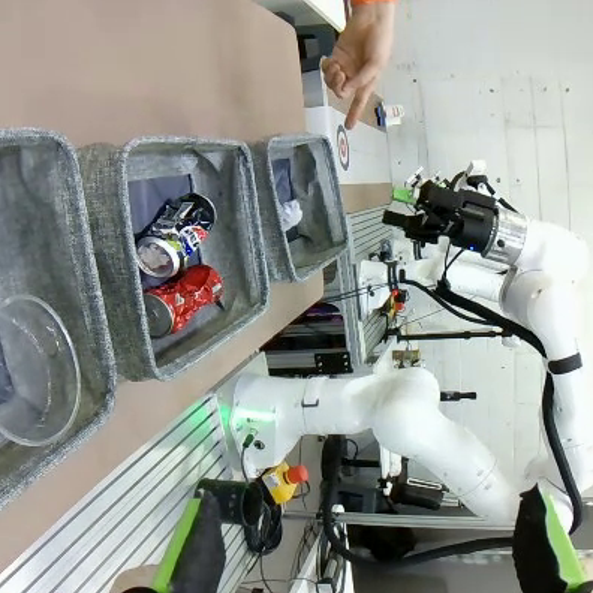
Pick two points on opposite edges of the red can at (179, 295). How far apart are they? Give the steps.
Actual span ~ 4.4 cm
Opposite edges: (172, 281), (191, 317)
Span in pixels = sqrt((191 - 172)**2 + (317 - 281)**2) = 41 px
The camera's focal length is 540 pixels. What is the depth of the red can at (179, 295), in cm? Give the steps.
Depth = focal length * actual span / span in pixels = 540 * 4.4 / 41 = 58.0 cm
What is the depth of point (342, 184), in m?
2.000
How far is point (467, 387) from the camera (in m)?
4.064
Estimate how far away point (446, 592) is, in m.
3.342
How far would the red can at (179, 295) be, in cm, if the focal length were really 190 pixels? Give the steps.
Depth = focal length * actual span / span in pixels = 190 * 4.4 / 41 = 20.4 cm
